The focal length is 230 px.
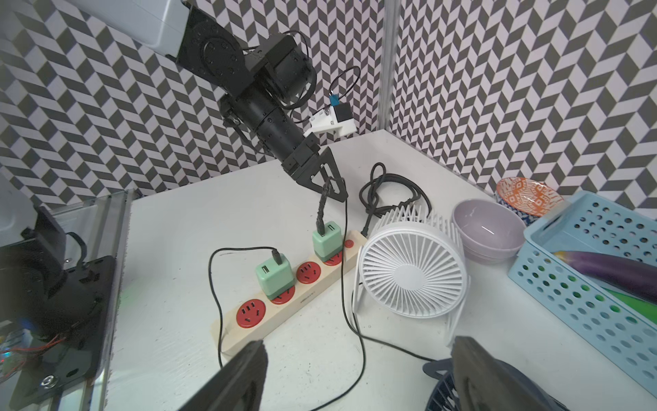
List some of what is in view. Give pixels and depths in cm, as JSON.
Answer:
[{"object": "white desk fan", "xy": [413, 270], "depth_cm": 26.5}, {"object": "dark blue fan", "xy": [444, 388], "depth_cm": 22.8}, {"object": "cream power strip", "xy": [313, 292], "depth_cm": 34.1}]

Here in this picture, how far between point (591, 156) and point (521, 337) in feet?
1.021

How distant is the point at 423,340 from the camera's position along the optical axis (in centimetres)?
30.5

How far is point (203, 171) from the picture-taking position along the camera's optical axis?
24.19 inches

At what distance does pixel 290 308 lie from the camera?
1.051ft

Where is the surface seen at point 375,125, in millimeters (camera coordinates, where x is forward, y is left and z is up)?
(809, -116, 293)

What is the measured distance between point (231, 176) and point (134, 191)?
0.226 m

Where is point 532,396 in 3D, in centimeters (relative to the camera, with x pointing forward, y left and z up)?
(6.1, -5.0, -4.6)

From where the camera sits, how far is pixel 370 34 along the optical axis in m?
0.634

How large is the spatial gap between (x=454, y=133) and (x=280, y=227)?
1.575 ft

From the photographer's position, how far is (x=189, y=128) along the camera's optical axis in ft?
1.794

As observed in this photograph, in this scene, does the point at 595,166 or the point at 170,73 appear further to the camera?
the point at 170,73

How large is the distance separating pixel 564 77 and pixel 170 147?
2.633 feet

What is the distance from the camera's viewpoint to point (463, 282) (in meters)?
0.250

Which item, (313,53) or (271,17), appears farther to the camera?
(313,53)

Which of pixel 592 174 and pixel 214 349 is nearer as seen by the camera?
pixel 214 349

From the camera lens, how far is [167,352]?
0.960 ft

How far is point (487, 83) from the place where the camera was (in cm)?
48.7
